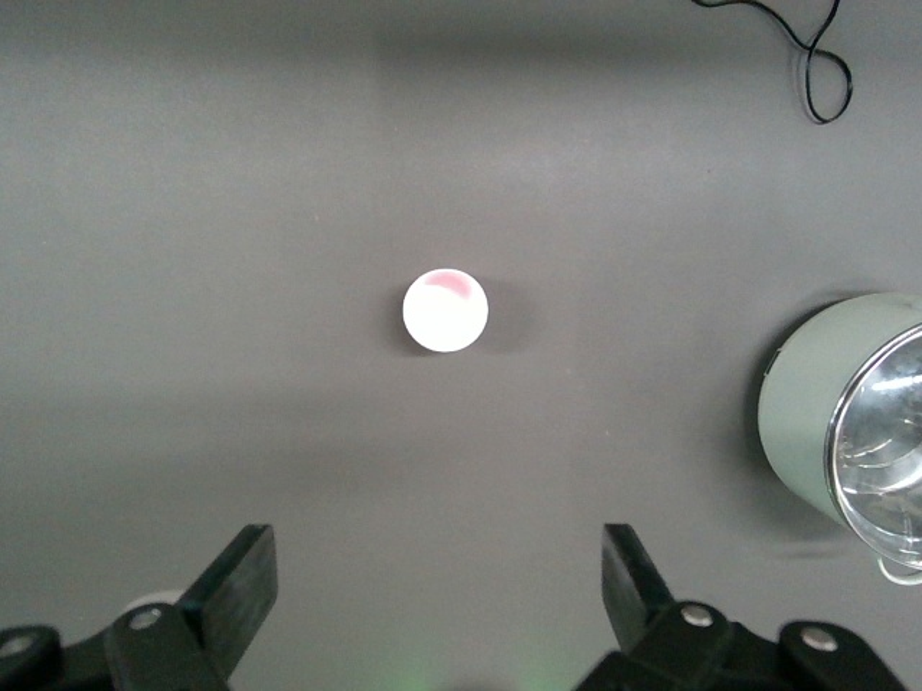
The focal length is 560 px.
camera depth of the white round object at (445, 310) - 57.3cm
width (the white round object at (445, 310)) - 8.3cm
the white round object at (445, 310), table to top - 2.8cm
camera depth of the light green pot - 53.6cm
